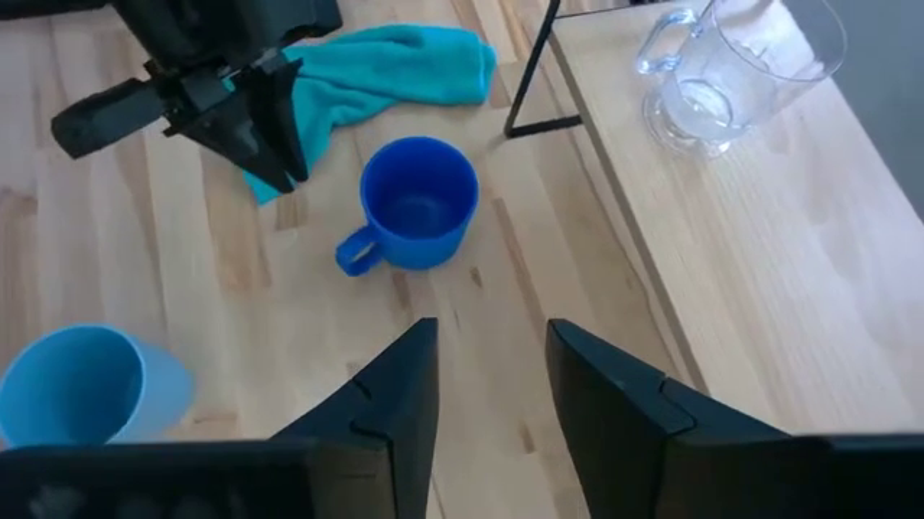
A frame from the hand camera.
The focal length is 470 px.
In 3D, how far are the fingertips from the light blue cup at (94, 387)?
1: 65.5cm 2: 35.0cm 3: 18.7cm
2
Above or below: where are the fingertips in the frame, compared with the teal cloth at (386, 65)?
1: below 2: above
1
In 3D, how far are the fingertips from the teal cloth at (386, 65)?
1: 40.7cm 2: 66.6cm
1
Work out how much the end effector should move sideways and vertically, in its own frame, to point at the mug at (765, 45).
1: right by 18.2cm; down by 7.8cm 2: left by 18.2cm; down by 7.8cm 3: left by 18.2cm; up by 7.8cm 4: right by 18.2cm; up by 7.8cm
4
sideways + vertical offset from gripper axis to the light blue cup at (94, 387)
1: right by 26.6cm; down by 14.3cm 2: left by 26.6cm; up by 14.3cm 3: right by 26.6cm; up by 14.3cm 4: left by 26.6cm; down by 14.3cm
4
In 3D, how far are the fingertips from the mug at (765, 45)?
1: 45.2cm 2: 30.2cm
2
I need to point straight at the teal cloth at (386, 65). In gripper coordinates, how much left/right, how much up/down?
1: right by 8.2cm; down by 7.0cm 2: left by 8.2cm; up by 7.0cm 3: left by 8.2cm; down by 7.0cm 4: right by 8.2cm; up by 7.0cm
2
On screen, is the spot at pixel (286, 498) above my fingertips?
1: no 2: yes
1
